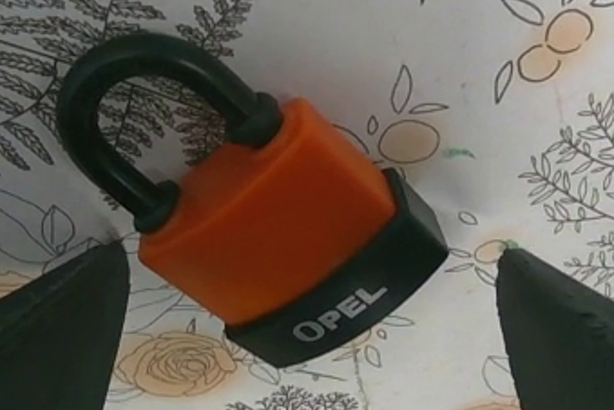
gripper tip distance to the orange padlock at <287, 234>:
3 centimetres
